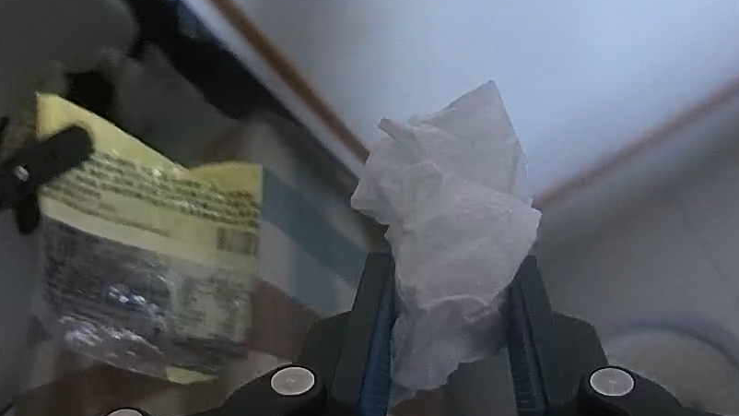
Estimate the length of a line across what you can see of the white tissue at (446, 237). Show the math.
True span ≈ 3.2 cm
Endpoints: (391, 251), (539, 216)
Span in the image = sqrt((539 - 391)^2 + (251 - 216)^2) = 152 px
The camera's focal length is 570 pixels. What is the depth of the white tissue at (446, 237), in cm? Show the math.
Distance = focal length * true span / span in the image = 570 * 3.2 / 152 = 12.0 cm
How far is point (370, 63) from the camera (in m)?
0.518
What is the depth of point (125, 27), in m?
2.477
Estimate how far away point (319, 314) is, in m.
0.437
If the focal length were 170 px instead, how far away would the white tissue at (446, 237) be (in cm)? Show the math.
Distance = focal length * true span / span in the image = 170 * 3.2 / 152 = 3.6 cm
